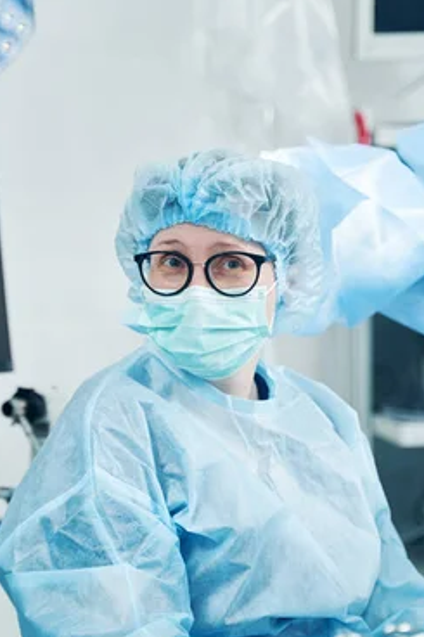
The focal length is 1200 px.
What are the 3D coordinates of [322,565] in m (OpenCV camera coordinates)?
(0.13, 0.28, 1.35)

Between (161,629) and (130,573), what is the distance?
66 mm

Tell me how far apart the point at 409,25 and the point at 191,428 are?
1394mm

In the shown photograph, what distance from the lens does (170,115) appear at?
8.99 feet

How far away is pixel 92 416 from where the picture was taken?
1337 mm

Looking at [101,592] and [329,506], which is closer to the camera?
[101,592]

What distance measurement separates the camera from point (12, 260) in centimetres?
272

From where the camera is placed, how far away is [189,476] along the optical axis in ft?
4.42

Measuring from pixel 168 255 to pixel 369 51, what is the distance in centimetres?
114

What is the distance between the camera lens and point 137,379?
4.85 ft

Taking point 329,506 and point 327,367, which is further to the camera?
point 327,367

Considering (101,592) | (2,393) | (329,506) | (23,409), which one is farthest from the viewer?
(2,393)

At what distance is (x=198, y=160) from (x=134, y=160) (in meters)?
1.23

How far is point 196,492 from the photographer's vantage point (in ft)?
4.39

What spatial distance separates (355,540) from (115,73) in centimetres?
159

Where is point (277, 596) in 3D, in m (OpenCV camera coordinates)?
(0.07, 0.31, 1.32)

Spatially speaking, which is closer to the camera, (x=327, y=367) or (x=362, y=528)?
(x=362, y=528)

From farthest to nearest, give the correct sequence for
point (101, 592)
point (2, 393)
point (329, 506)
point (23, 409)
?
point (2, 393) → point (23, 409) → point (329, 506) → point (101, 592)

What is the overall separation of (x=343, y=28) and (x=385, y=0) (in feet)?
0.87

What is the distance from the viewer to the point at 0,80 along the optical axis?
271 cm

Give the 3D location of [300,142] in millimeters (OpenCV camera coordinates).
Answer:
(184, -365, 2512)

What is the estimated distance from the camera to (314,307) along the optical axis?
1.63 m

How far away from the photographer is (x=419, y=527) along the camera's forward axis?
2757mm
